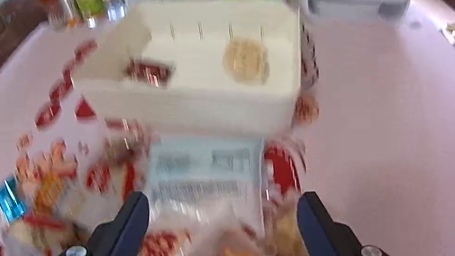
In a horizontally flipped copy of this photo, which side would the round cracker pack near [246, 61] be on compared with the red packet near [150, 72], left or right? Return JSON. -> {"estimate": "left"}
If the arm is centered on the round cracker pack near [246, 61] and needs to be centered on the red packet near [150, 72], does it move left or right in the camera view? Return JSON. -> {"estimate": "left"}
